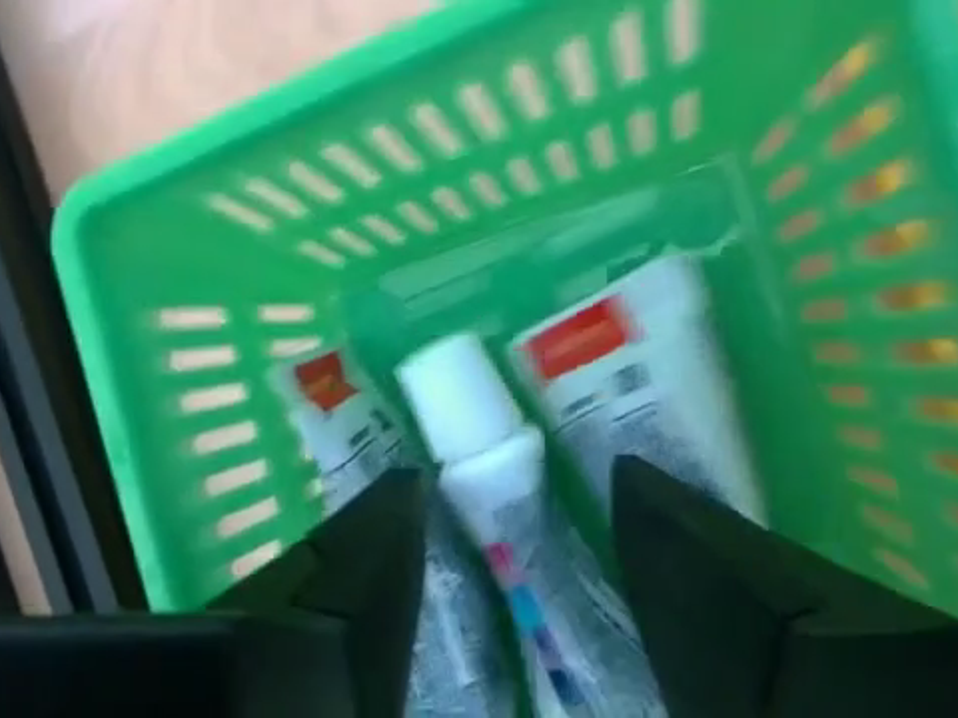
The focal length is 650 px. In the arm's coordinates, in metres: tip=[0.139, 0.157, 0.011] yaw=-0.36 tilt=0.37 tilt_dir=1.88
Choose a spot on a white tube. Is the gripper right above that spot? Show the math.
White tube: pixel (489, 469)
Where the gripper would land: (520, 470)
Offset right in the image ≈ -0.005 m
Offset up in the image ≈ 0.000 m
Image right, in the arm's axes = (cos(yaw), sin(yaw)) = (cos(-0.36), sin(-0.36)) = (0.936, -0.352)
Image up, in the arm's axes = (-sin(yaw), cos(yaw)) = (0.352, 0.936)
Move = offset right × image right + offset up × image up = -0.005 × (0.936, -0.352) + 0.000 × (0.352, 0.936) = (-0.005, 0.002) m
New position = tip + move = (0.139, 0.157) + (-0.005, 0.002) = (0.134, 0.159) m
Distance to move = √((-0.005)² + 0.002²) = 0.005 m
Lined up (within 0.02 m)? 0.005 < 0.02, so yes
